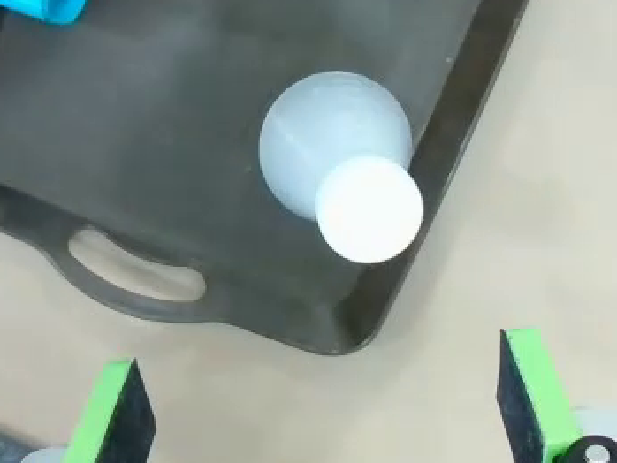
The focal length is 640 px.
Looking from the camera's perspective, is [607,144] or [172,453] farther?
[172,453]

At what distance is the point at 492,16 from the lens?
0.330 meters

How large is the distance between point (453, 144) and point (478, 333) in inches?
5.32

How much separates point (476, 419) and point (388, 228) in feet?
0.830

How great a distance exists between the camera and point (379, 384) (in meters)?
0.414

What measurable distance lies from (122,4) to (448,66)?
18.7 centimetres

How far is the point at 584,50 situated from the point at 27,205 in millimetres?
348

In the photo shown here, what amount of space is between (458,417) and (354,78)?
9.54 inches

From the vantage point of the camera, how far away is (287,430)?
1.383 feet

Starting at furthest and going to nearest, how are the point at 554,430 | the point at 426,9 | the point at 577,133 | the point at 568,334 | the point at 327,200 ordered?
the point at 568,334 → the point at 577,133 → the point at 426,9 → the point at 327,200 → the point at 554,430

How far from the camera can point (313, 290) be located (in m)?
0.388

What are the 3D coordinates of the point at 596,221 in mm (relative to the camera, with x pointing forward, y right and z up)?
(388, 186, 4)

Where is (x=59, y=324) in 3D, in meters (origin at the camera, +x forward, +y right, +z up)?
(0.392, -0.160, -0.062)

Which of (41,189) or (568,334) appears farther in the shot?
(568,334)

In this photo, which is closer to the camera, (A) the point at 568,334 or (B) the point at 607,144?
(B) the point at 607,144

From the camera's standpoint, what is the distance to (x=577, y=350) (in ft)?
1.363

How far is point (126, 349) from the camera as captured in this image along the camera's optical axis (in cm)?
39.9

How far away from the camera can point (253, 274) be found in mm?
383

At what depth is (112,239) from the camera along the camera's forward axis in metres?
0.370

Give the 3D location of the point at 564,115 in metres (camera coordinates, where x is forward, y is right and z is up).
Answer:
(0.366, 0.157, 0.068)

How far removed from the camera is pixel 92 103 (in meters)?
0.347

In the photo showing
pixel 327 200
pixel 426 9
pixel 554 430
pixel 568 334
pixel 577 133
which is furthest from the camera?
pixel 568 334

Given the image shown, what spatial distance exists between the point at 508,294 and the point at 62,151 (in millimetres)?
289
